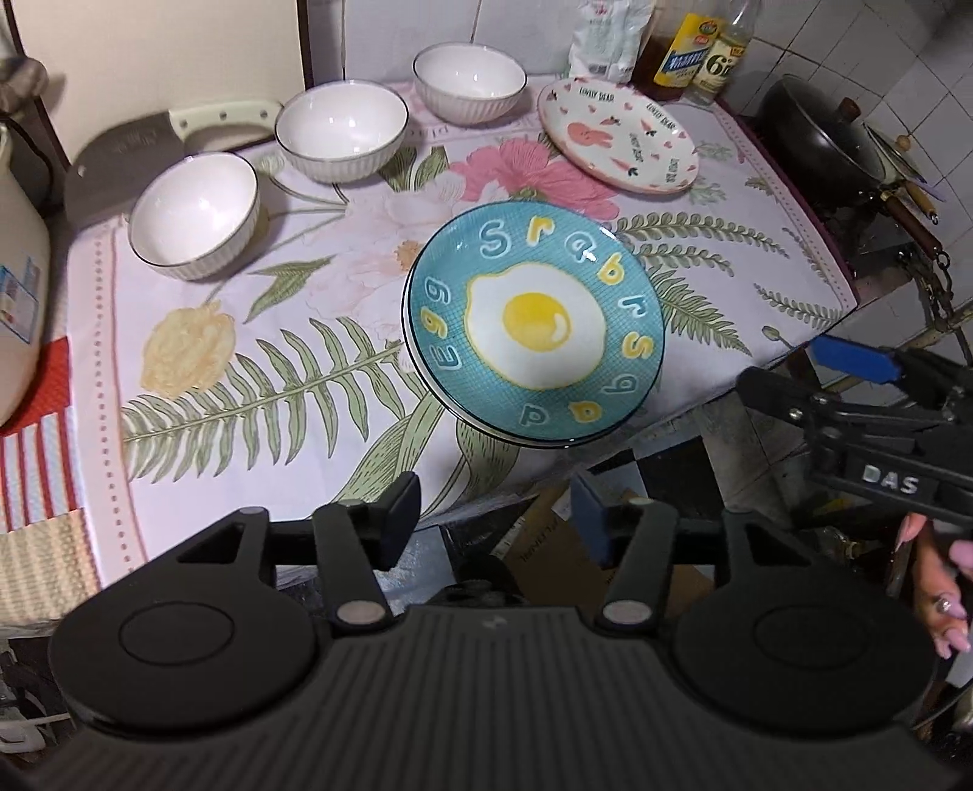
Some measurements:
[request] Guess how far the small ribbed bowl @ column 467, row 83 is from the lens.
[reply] 433 mm
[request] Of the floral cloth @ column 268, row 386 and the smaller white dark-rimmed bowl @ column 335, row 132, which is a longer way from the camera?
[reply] The smaller white dark-rimmed bowl
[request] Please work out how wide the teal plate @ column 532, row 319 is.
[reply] 198 mm
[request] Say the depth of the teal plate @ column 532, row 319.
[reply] 351 mm
